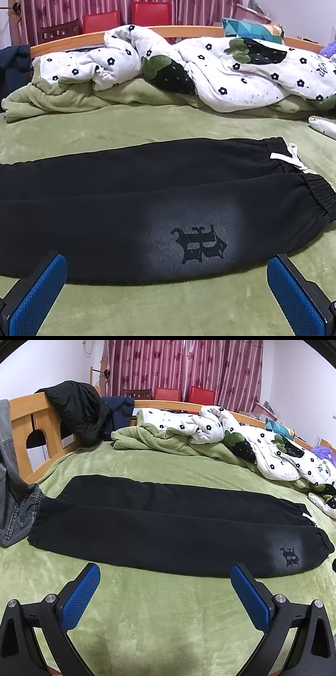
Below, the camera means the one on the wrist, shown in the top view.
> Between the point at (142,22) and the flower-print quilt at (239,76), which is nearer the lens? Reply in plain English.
Comparing the flower-print quilt at (239,76) and the point at (142,22), the smaller distance from the camera belongs to the flower-print quilt at (239,76).
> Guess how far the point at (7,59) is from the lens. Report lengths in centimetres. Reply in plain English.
The point at (7,59) has a depth from the camera of 82.9 centimetres.
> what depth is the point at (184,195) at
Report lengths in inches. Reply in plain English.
The point at (184,195) lies at roughly 14.4 inches from the camera.
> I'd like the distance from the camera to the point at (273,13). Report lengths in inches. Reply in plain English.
The point at (273,13) is at a depth of 67.3 inches.
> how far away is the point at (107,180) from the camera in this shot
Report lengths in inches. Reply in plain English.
The point at (107,180) is at a depth of 17.8 inches.
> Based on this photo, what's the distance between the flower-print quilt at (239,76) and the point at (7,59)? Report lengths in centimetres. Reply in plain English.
The actual distance between the flower-print quilt at (239,76) and the point at (7,59) is close to 100.2 centimetres.
